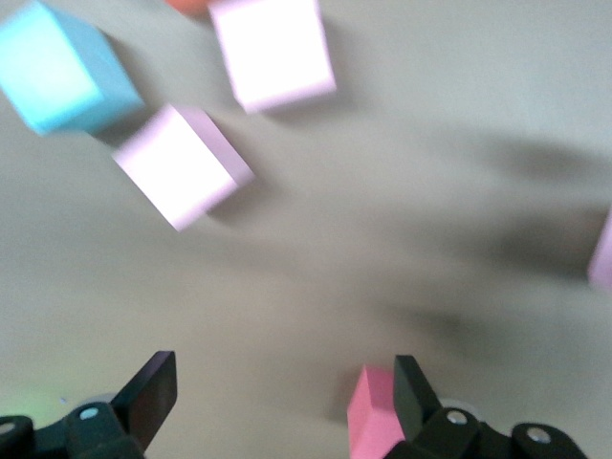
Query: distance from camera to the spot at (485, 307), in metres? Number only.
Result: 0.332
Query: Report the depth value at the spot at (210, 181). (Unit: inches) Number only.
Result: 10.2
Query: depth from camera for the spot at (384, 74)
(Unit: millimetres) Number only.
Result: 285
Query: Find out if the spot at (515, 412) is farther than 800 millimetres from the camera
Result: No.
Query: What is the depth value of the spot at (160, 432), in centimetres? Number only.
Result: 40.0
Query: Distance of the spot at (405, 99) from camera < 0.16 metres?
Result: No.
